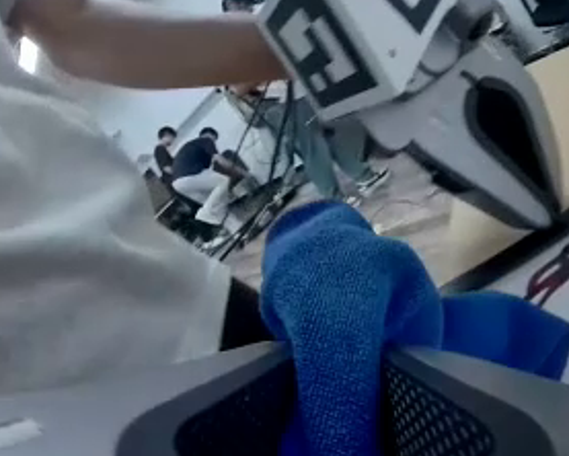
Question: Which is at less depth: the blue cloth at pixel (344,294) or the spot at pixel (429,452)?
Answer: spot at pixel (429,452)

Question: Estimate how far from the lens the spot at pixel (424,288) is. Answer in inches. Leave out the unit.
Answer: 4.2

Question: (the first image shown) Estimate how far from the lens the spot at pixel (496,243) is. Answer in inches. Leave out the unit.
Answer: 7.2

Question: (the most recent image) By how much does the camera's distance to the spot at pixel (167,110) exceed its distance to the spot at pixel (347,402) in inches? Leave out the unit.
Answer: 145.0

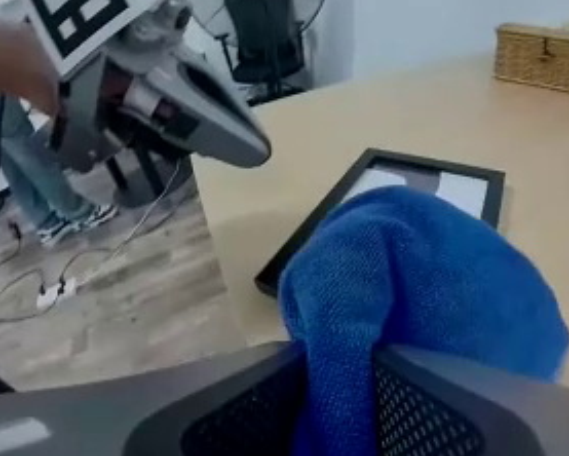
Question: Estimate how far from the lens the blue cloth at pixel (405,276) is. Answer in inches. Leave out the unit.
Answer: 4.1

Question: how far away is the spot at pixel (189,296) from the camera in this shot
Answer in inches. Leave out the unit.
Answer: 53.4

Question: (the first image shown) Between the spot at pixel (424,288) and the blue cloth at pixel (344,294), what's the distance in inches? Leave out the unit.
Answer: 1.3

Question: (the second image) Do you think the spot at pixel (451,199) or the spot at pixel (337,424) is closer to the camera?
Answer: spot at pixel (337,424)

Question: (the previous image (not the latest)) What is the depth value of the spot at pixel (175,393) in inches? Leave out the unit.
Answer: 2.9

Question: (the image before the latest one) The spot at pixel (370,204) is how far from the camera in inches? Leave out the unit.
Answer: 79.5

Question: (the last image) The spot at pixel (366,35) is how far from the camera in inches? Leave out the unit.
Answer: 57.1

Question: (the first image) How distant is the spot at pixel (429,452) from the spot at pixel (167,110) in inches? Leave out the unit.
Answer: 169.6

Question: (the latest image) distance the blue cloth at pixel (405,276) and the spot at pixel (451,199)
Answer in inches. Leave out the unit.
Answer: 6.9

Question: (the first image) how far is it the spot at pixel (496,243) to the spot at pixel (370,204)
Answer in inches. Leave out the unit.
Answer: 74.5

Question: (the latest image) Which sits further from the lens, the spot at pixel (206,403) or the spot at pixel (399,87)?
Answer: spot at pixel (399,87)

